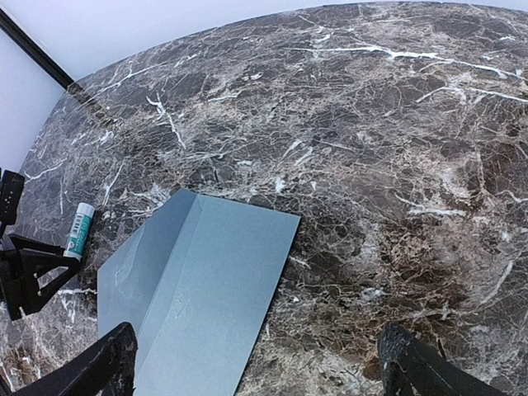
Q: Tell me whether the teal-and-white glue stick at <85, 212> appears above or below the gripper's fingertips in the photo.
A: above
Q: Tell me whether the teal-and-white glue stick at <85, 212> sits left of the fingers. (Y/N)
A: Y
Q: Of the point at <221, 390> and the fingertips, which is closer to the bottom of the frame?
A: the point at <221, 390>
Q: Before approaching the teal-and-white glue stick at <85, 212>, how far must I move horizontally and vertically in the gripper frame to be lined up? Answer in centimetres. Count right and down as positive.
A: -22, 6
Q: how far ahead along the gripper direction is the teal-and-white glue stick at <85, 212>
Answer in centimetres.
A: 22
